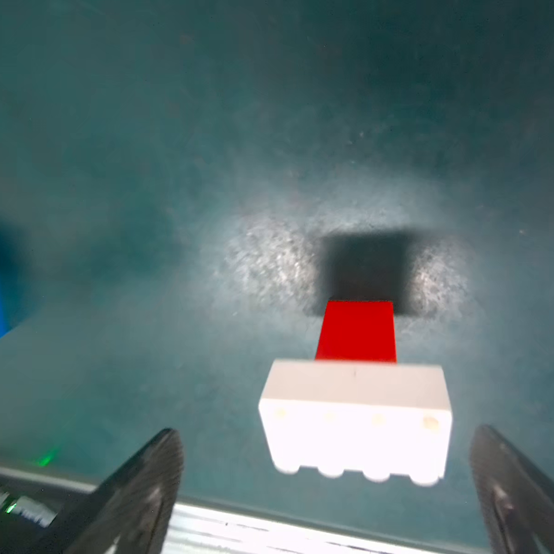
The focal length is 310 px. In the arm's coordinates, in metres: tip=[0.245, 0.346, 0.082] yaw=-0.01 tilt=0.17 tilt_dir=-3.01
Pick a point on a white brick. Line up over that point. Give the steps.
White brick: pixel (353, 417)
Where the gripper would land: (325, 408)
Gap right in the image: about 0.010 m
Gap up in the image: about 0.000 m
Image right, in the arm's axes = (cos(yaw), sin(yaw)) = (cos(-0.01), sin(-0.01)) = (1.000, -0.010)
Image up, in the arm's axes = (-sin(yaw), cos(yaw)) = (0.010, 1.000)
Move = gap right * image right + gap up * image up = 0.010 * (1.000, -0.010) + 0.000 * (0.010, 1.000) = (0.010, 0.000) m
Target = tip + move = (0.245, 0.346) + (0.010, 0.000) = (0.255, 0.346) m
Length of the move = sqrt(0.010^2 + 0.000^2) = 0.010 m
Lined up before the move (within 0.02 m)? 0.010 < 0.02, so yes
